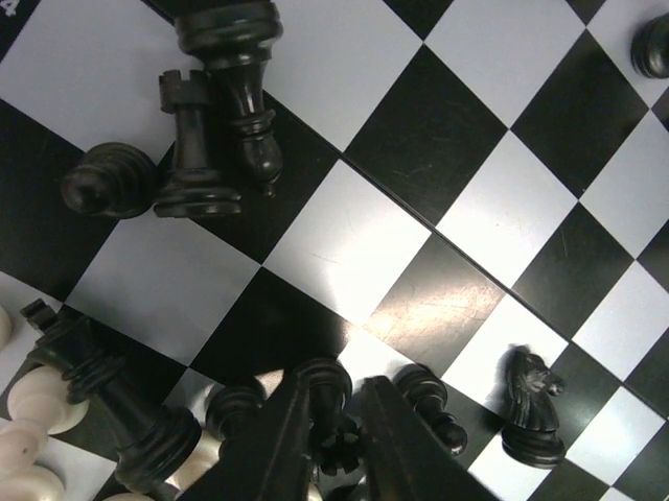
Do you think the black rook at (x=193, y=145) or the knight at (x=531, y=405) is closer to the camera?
black rook
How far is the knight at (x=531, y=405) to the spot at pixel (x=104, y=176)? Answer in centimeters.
12.4
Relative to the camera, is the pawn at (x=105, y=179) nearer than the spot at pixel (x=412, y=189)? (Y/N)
Y
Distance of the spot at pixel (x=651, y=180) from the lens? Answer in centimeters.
11.9
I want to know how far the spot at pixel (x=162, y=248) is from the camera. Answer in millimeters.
92
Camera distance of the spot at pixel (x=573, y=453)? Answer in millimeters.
142
